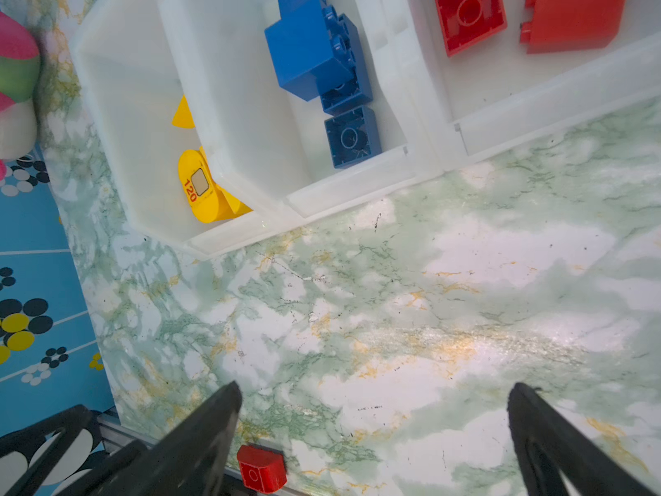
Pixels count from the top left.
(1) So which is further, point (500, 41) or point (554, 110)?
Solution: point (500, 41)
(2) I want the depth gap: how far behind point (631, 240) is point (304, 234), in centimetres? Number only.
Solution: 12.6
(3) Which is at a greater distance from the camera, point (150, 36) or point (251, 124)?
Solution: point (150, 36)
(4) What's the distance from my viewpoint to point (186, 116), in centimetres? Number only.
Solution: 27.5
